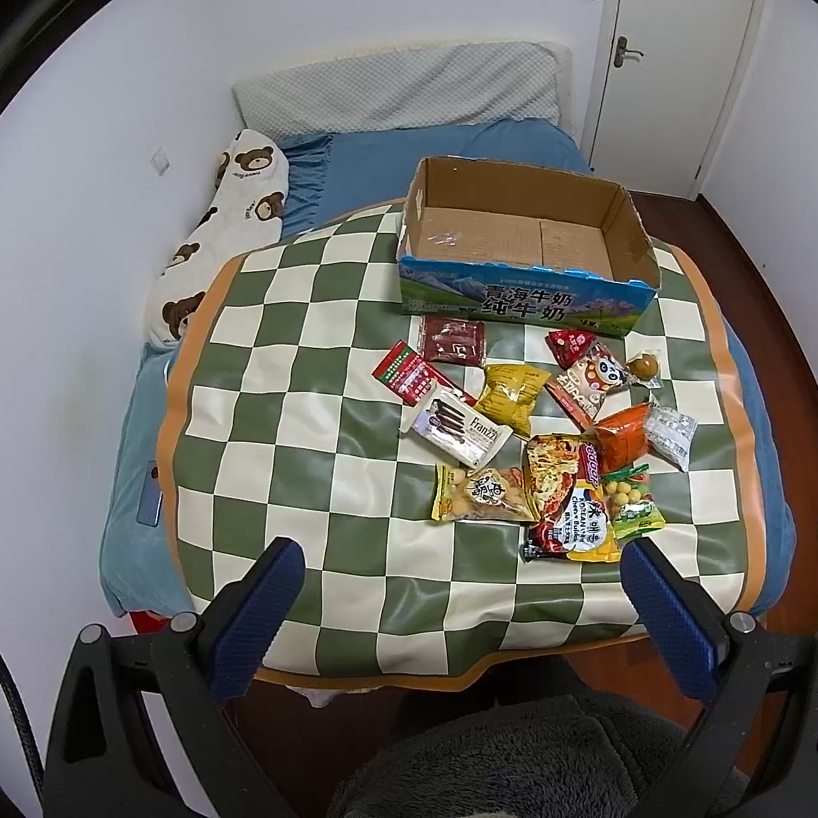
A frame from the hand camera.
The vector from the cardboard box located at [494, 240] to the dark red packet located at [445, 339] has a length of 213 mm.
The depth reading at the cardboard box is 596 mm.
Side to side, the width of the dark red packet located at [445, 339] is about 92 mm.
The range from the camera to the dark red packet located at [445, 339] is 538 mm.
